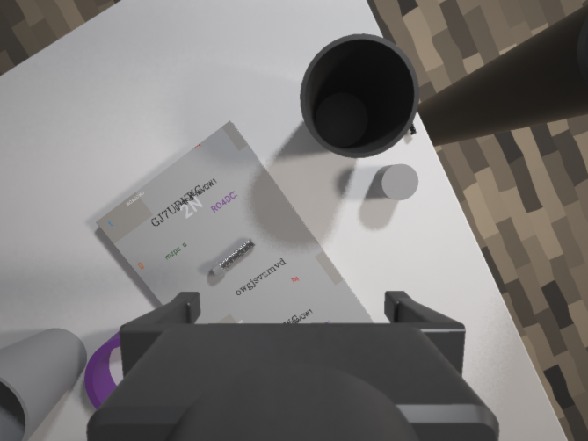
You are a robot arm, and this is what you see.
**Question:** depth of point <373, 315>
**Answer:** 283 millimetres

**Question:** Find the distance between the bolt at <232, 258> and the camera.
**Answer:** 254 millimetres

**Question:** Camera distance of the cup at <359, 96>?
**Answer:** 245 millimetres

